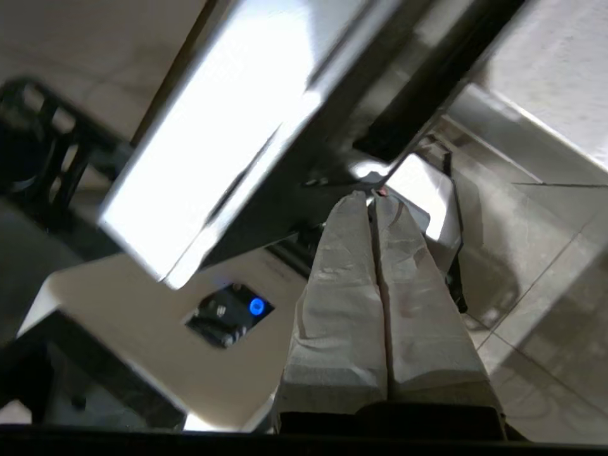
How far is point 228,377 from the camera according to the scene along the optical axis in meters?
0.24

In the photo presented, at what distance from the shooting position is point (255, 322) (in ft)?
0.98

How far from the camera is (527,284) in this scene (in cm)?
111.3

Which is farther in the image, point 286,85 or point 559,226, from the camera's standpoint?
point 559,226

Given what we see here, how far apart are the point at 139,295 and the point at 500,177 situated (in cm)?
105.8

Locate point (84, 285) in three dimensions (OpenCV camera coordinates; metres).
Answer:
(-0.126, 0.033, 0.242)

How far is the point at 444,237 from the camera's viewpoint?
3.097 feet

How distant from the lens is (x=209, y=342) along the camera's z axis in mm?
256

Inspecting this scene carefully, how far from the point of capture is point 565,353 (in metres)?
1.11

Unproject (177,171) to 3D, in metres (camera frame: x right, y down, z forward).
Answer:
(-0.029, -0.013, 0.096)

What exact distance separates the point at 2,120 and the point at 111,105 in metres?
0.78

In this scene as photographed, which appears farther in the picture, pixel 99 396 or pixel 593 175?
pixel 593 175

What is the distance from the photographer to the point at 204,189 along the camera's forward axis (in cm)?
9.6

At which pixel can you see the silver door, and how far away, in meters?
(227, 126), 0.093 meters

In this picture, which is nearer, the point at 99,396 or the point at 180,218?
the point at 180,218

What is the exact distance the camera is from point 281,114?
93 mm

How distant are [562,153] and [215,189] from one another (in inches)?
14.94
